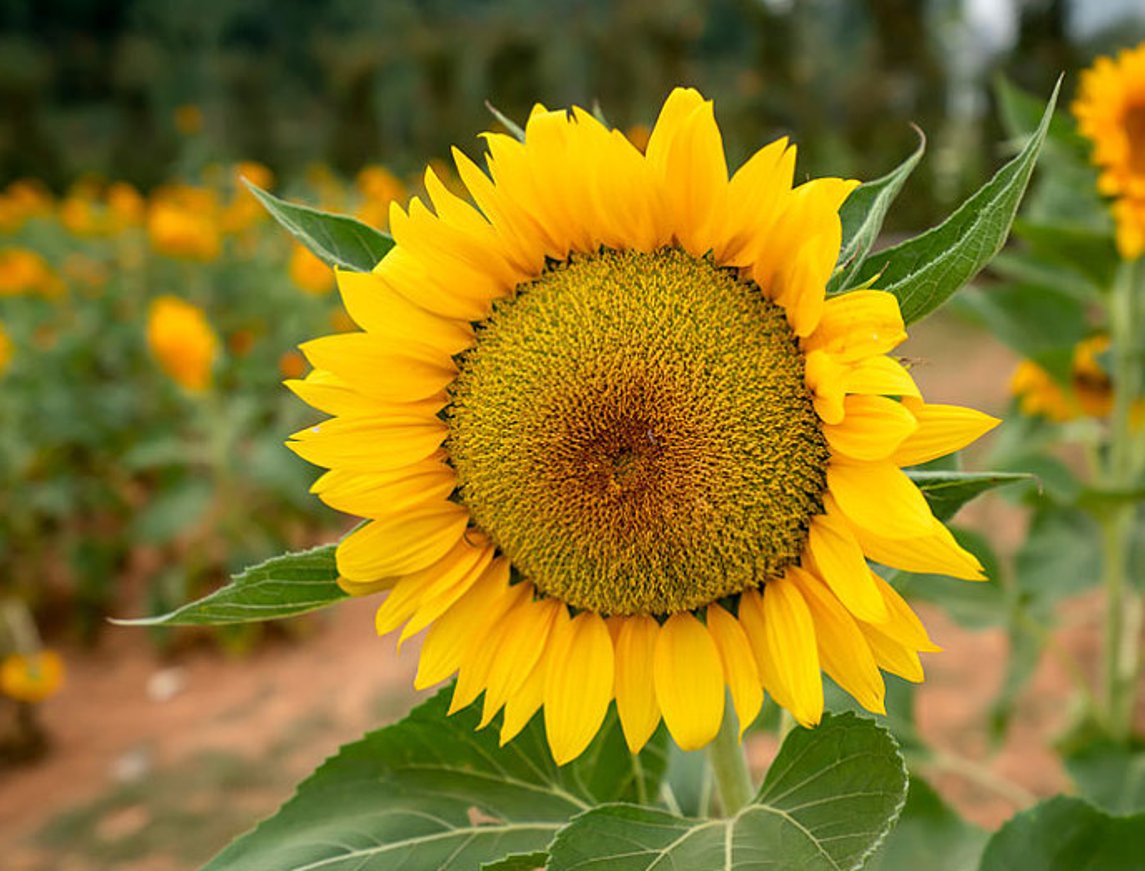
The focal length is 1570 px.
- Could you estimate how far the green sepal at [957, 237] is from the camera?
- 14.8 in.
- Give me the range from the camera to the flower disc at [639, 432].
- 15.5 in.
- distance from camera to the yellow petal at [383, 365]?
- 15.5 in.
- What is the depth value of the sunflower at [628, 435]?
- 15.5 in.
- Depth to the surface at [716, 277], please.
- 15.2 in.
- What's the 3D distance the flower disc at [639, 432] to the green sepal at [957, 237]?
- 3.6 in.
